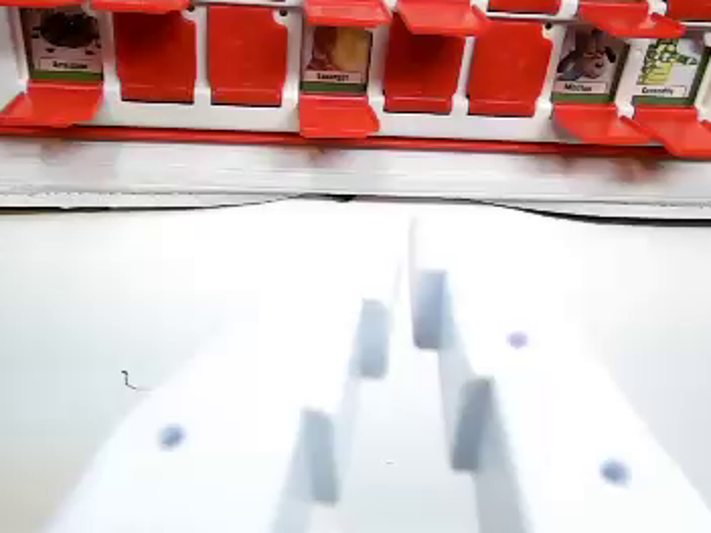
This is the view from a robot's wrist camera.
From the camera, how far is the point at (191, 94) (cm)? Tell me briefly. The depth is 24.5cm.
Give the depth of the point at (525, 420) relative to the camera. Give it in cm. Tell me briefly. It's about 6.7cm away.
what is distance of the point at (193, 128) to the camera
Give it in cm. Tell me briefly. Depth: 25.3cm.
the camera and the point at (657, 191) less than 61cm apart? Yes.
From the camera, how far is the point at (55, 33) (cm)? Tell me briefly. 23.0cm, roughly.
